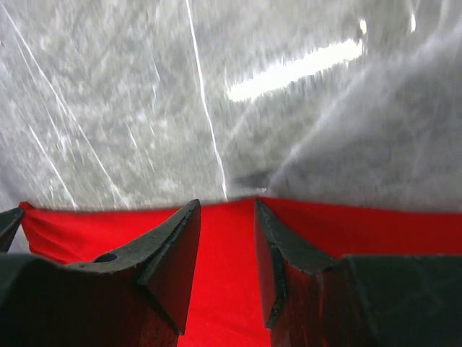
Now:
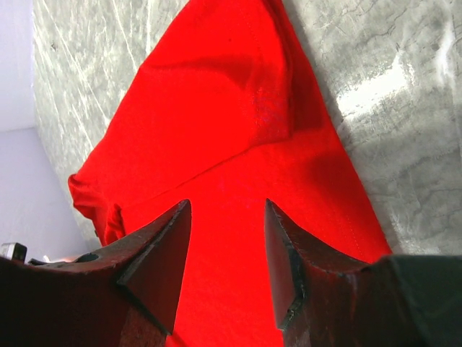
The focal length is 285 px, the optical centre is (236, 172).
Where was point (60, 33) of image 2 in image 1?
[14, 25]
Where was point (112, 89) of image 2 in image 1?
[143, 166]
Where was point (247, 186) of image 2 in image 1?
out of view
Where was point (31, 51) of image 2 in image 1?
out of view
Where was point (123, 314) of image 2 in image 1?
on the gripper
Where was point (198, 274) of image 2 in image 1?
out of view
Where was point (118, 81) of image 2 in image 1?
[166, 167]
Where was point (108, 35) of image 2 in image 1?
[160, 99]
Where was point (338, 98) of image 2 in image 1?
out of view
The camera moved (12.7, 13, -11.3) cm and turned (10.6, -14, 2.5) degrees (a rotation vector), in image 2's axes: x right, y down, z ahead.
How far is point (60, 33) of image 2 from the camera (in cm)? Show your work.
In image 1: (14, 25)
Lens distortion: small
With the camera's turn undone = (14, 25) rotated by (-10.6, 14, -2.5) degrees = (116, 108)
Disparity in y = 108 − 33 = 75 px
Pixels from centre = 108 − 172 = -64 px
Depth = (focal length × move down − pixels from centre × move ahead) ÷ disparity = (285 × 13 − (-64) × (-11.3)) ÷ 75 = (3705 − 723.2) ÷ 75 = 2981.8 ÷ 75 = 39.8 cm
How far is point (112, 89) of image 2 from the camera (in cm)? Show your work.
In image 1: (143, 166)
Lens distortion: small
With the camera's turn undone = (143, 166) rotated by (-10.6, 14, -2.5) degrees = (216, 221)
Disparity in y = 221 − 89 = 132 px
Pixels from centre = 221 − 172 = 49 px
Depth = (focal length × move down − pixels from centre × move ahead) ÷ disparity = (285 × 13 − 49 × (-11.3)) ÷ 132 = (3705 − (-553.7)) ÷ 132 = 4258.7 ÷ 132 = 32.3 cm
